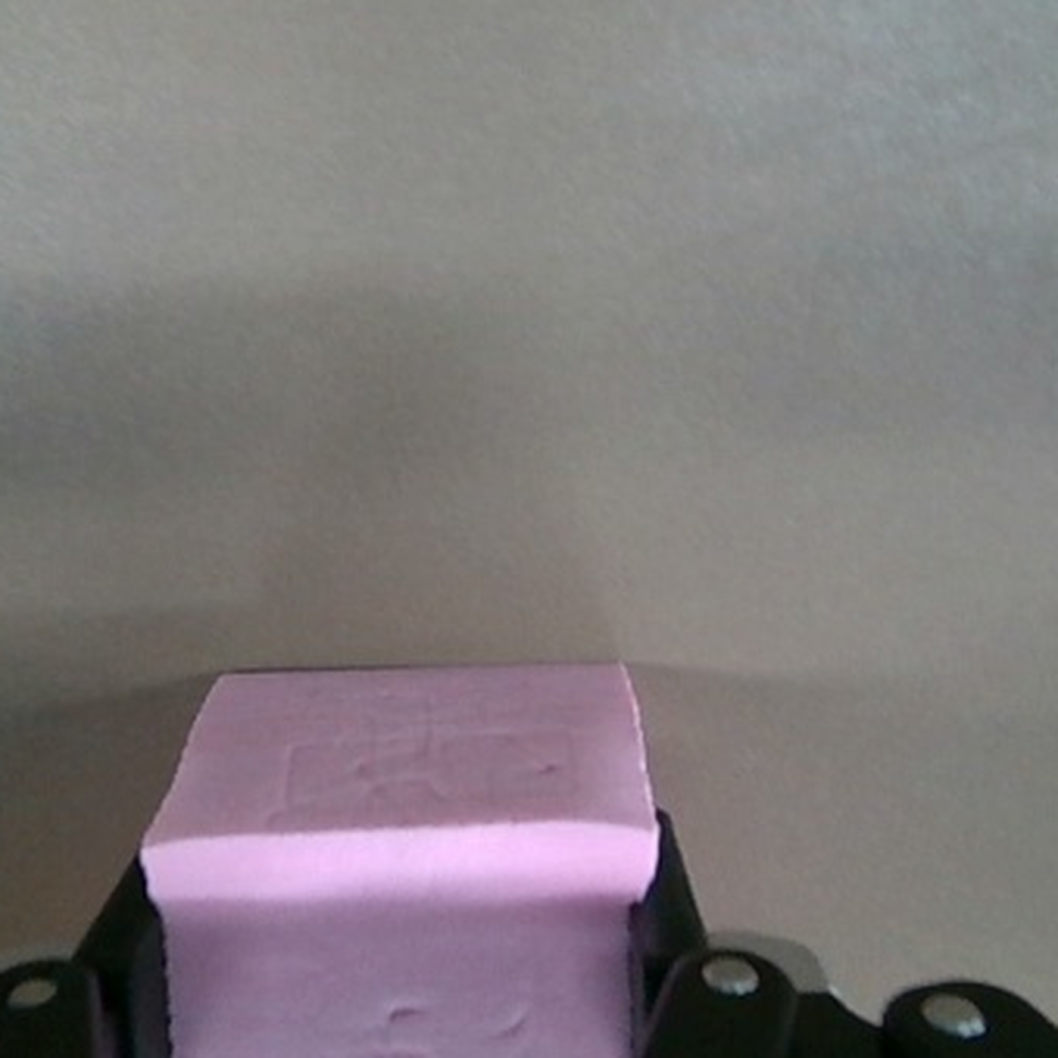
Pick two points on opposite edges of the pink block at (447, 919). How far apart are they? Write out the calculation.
Physical size ≈ 5.0 cm
Endpoints: (166, 919), (625, 919)
Apparent size = 625 - 166 = 459 px
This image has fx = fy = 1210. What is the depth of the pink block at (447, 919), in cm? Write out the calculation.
Distance = focal length · physical size / apparent size = 1210 · 5.0 / 459 = 13.2 cm
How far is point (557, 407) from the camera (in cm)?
17.8
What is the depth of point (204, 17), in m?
0.171
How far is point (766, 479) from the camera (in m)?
0.180
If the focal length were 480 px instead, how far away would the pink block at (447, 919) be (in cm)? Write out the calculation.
Distance = focal length · physical size / apparent size = 480 · 5.0 / 459 = 5.2 cm
